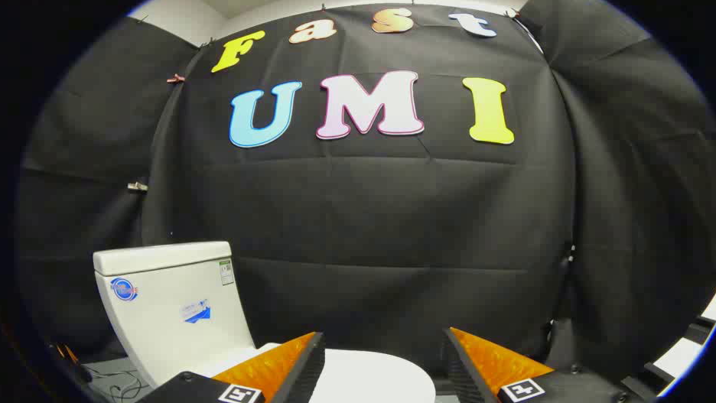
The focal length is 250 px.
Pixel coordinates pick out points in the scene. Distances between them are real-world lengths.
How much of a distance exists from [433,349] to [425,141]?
2.494 feet

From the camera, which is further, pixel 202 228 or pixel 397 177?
pixel 202 228

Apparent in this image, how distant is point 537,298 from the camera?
0.600 meters

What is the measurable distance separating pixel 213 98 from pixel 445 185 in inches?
43.33

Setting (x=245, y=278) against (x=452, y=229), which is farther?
(x=245, y=278)

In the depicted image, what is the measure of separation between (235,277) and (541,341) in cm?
115.3

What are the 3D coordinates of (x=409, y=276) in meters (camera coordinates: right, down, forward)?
(0.149, 0.250, 0.690)

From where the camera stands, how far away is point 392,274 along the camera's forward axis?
27.59 inches

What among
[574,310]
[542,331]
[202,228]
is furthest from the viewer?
[202,228]

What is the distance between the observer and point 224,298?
449 mm

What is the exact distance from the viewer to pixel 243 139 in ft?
2.853

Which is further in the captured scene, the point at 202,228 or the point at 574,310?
the point at 202,228

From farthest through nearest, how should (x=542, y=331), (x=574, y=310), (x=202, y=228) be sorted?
(x=202, y=228) → (x=542, y=331) → (x=574, y=310)

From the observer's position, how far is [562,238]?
23.87 inches

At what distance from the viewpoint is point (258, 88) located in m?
0.895

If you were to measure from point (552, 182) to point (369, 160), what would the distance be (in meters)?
0.608

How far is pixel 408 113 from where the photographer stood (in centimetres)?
75.8

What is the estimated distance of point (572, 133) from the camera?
626 millimetres

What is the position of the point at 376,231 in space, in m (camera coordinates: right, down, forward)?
(0.054, 0.100, 0.728)

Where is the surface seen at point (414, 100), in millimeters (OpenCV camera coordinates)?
(178, -390, 757)

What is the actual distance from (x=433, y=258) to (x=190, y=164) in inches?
41.85

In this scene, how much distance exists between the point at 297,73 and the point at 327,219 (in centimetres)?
68.3

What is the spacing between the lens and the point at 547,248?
614 millimetres
